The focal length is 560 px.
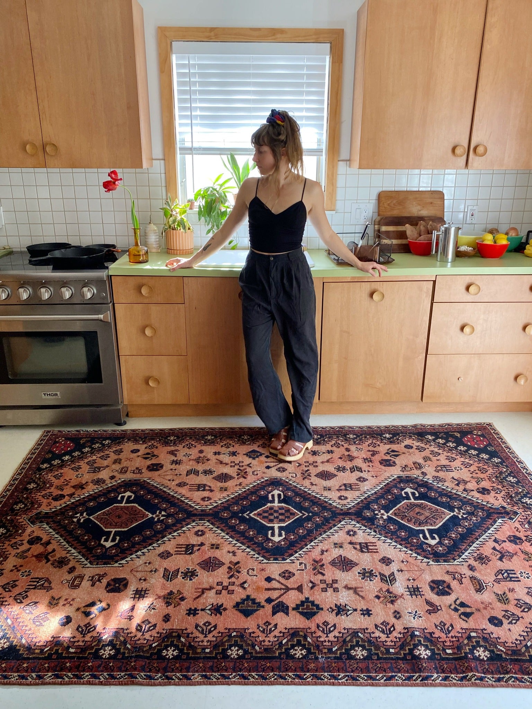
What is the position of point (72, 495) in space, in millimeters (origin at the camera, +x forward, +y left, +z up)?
(2496, 863, -632)

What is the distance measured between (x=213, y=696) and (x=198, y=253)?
76.5 inches

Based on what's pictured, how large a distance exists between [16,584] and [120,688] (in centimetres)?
60

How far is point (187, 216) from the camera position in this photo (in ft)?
10.9

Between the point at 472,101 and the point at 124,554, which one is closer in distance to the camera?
the point at 124,554

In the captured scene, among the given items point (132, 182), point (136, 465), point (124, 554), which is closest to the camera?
point (124, 554)

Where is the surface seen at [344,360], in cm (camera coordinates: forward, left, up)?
(302, -42, -3)

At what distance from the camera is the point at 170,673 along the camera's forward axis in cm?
168

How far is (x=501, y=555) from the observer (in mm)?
2137

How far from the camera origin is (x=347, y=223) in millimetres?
3363

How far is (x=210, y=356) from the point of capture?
119 inches

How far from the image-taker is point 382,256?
296 centimetres

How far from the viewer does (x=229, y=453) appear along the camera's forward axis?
9.29 ft

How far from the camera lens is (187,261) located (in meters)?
2.86

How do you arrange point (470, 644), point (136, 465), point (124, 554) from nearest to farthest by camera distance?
point (470, 644), point (124, 554), point (136, 465)

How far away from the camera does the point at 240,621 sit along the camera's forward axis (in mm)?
1843

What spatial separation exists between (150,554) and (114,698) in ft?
1.86

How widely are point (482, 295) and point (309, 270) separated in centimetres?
101

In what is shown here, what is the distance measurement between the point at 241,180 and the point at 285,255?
38.0 inches

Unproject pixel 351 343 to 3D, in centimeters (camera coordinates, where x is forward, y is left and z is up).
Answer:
(299, -46, 6)

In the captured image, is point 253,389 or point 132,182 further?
point 132,182

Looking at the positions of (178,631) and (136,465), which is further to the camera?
(136,465)

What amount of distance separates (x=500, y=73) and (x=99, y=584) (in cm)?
297
